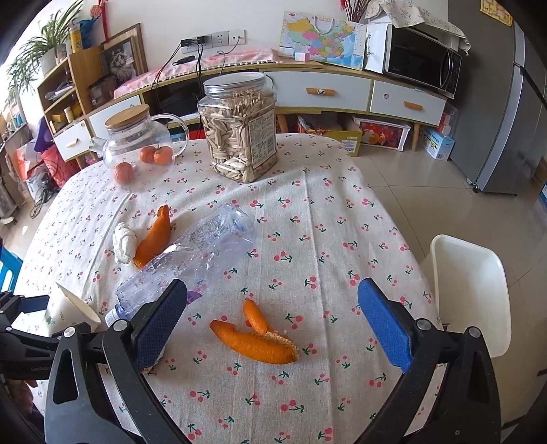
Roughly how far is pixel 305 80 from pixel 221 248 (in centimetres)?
80.3

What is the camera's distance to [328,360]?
15.0 centimetres

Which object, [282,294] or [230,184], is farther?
[230,184]

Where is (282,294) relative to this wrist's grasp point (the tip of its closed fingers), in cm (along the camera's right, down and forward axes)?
(0.8, 3.2, 6.7)

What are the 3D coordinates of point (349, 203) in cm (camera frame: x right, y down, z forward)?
(10.7, -2.8, 28.1)

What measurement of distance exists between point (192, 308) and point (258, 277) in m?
0.075

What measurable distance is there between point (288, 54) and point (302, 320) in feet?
3.538

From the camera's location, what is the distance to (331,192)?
11.24 inches

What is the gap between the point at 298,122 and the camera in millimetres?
894

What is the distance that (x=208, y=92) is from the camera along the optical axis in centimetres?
22.1

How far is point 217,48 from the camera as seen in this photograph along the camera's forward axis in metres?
0.767

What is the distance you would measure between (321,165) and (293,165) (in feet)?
0.156

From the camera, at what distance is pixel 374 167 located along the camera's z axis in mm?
862

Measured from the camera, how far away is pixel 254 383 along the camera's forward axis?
0.140 m

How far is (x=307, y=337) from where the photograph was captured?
16.6cm

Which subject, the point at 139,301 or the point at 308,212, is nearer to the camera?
the point at 139,301

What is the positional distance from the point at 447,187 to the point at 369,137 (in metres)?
0.494

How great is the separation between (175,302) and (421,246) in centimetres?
73.9

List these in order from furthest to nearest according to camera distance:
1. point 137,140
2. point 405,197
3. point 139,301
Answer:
point 405,197 > point 137,140 > point 139,301

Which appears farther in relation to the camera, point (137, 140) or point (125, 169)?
point (125, 169)

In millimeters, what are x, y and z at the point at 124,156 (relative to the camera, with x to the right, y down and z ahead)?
(-242, -109, 268)

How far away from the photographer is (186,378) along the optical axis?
13.9 cm

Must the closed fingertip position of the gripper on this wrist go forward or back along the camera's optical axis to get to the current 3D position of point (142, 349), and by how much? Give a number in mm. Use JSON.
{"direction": "back", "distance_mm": 72}

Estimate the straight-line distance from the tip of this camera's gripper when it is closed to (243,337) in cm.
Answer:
6.6

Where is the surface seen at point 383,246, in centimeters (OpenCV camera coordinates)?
(13.3, 2.9, 23.2)

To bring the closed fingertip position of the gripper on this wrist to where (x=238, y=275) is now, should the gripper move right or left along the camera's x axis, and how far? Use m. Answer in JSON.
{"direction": "left", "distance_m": 0.038}

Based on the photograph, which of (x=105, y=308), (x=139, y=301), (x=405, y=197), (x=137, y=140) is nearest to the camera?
(x=139, y=301)
